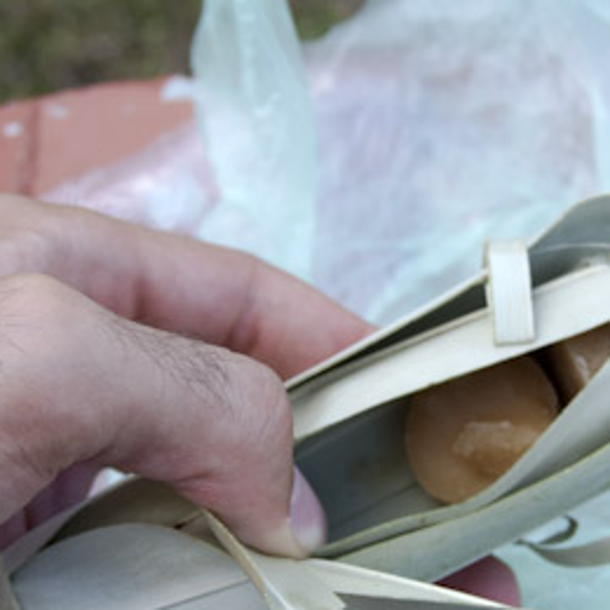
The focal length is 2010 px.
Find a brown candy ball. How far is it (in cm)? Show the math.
Pixel: (477, 428)
Opposite edges: (414, 472), (545, 376)
Apparent size = sqrt((545 - 414)^2 + (472 - 376)^2) = 162 px
Actual size ≈ 3.2 cm
Distance from the camera = focal length * actual size / apparent size = 2010 * 3.2 / 162 = 39.7 cm
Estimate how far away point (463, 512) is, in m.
0.390
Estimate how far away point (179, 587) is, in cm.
38.2
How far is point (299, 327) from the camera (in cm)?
43.5
